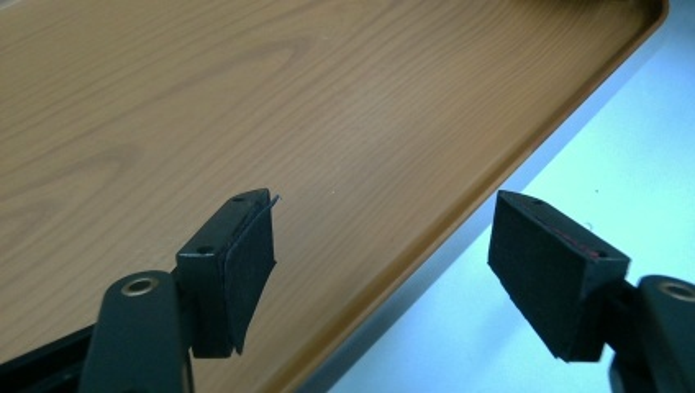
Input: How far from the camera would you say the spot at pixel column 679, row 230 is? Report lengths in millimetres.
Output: In camera coordinates, the spot at pixel column 679, row 230 has a depth of 150 mm.
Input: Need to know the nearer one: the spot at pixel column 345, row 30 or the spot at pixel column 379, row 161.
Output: In this photo, of the spot at pixel column 345, row 30 and the spot at pixel column 379, row 161, the one closer to the camera is the spot at pixel column 379, row 161.
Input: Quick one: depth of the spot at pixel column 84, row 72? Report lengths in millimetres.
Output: From where the picture was taken, the spot at pixel column 84, row 72 is about 178 mm away.
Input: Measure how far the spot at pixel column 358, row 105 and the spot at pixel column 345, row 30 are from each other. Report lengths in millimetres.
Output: The spot at pixel column 358, row 105 and the spot at pixel column 345, row 30 sit about 51 mm from each other.
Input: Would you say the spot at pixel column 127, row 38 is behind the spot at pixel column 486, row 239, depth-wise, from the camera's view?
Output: Yes
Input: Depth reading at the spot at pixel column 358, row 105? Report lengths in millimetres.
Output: From the viewpoint of this photo, the spot at pixel column 358, row 105 is 172 mm away.
